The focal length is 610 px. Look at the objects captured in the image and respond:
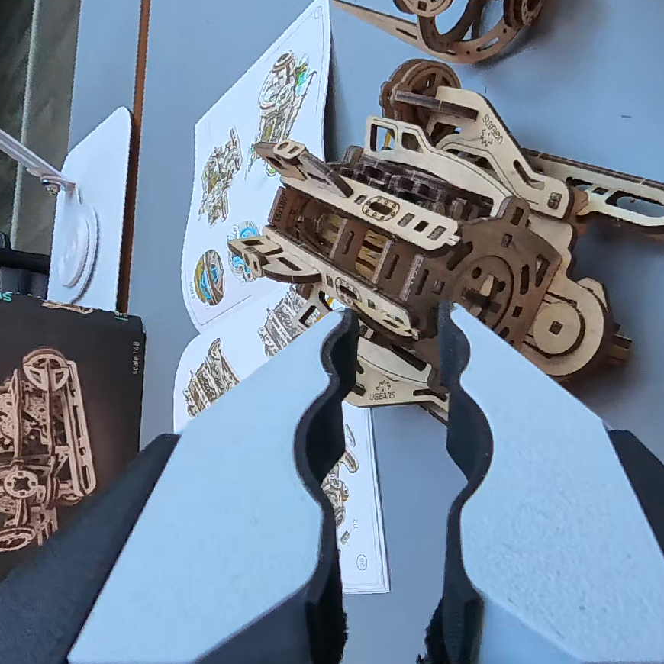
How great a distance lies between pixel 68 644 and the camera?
0.222 ft

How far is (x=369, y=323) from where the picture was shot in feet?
0.567

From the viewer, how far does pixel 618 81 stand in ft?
0.648

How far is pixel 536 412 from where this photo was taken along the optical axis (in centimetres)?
9.5

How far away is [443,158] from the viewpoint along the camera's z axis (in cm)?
17.4

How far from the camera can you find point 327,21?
333 millimetres

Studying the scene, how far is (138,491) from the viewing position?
0.287ft

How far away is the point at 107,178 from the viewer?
1.807ft
